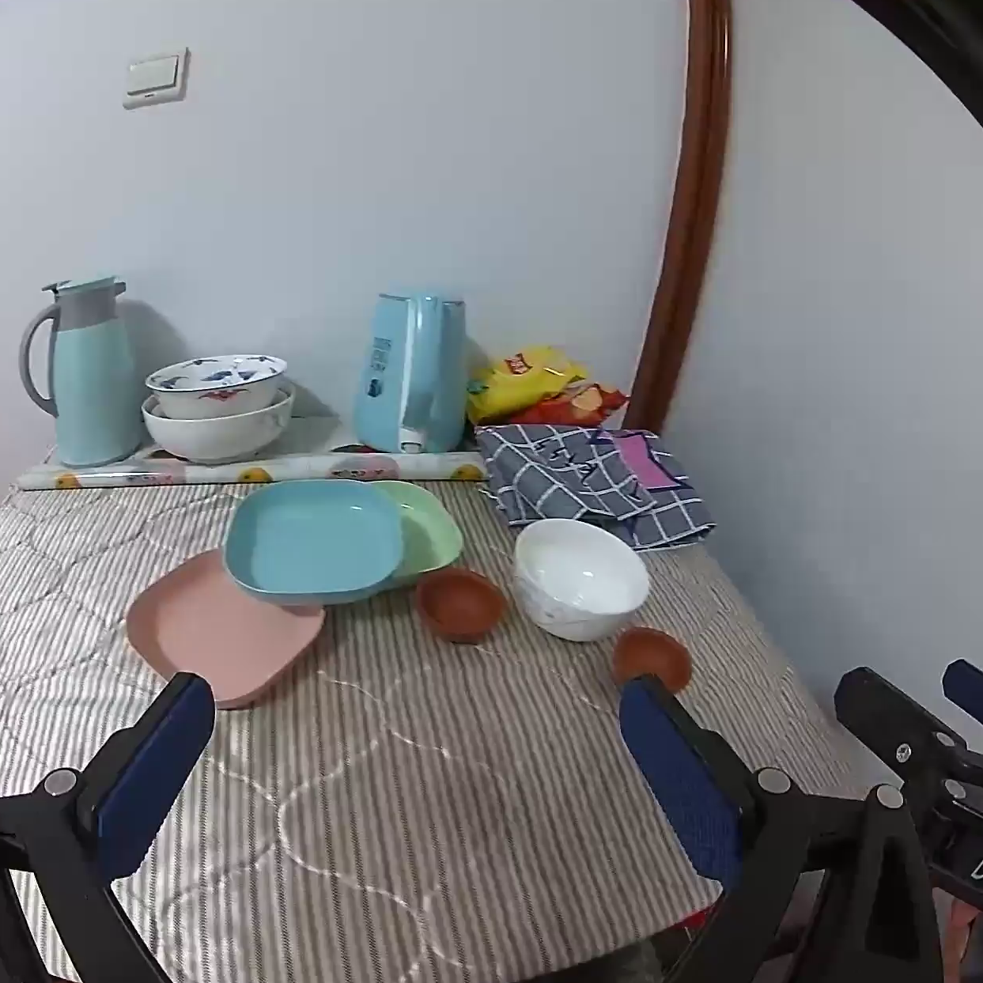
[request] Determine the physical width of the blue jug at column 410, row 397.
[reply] 13 centimeters
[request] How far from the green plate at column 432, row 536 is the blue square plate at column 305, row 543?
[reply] 13 centimeters
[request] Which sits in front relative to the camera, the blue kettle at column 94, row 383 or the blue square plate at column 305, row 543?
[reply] the blue square plate
